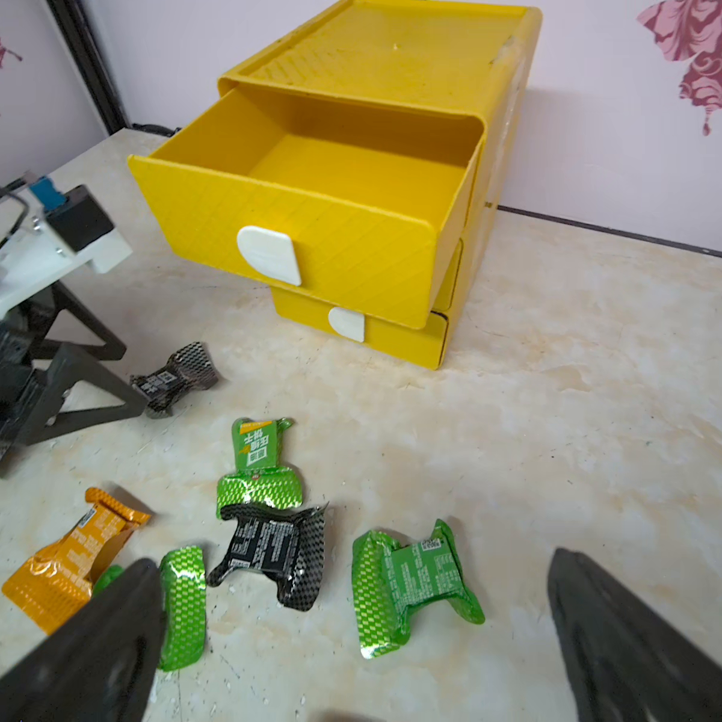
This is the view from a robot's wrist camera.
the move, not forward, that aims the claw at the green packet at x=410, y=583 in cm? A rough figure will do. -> 3 right / 17 down
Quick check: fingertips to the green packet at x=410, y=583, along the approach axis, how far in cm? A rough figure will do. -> 12
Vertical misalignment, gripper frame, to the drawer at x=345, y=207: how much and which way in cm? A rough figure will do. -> 6 up
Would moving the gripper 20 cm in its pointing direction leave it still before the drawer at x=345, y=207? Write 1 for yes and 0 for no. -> 0
